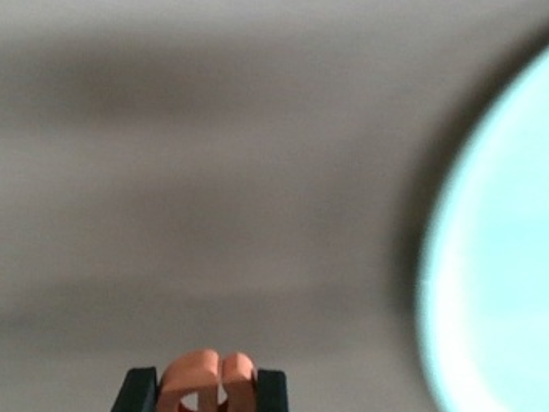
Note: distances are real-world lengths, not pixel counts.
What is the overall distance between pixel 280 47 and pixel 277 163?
0.038 meters

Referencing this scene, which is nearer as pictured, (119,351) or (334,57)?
(334,57)

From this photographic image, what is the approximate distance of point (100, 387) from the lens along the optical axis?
0.748ft

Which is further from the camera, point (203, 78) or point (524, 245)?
point (524, 245)

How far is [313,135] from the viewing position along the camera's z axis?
20.9 cm

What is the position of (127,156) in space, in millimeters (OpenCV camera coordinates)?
(-48, -16, 203)

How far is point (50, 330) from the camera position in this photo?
0.218 meters

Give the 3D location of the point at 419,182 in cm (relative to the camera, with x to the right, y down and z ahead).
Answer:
(5.0, -0.8, 22.0)

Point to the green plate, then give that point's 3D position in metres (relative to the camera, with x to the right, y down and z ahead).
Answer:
(538, 274), at (0.097, 0.025, 0.233)

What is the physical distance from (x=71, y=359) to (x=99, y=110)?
91mm

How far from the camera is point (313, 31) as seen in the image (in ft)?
0.651

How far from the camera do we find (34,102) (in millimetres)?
192

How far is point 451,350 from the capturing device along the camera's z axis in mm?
225

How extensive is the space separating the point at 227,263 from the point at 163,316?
0.030 metres

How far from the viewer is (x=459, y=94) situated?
212mm

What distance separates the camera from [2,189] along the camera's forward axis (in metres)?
0.200

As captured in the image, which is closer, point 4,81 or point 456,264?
point 4,81

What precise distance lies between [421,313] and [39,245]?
0.457 feet
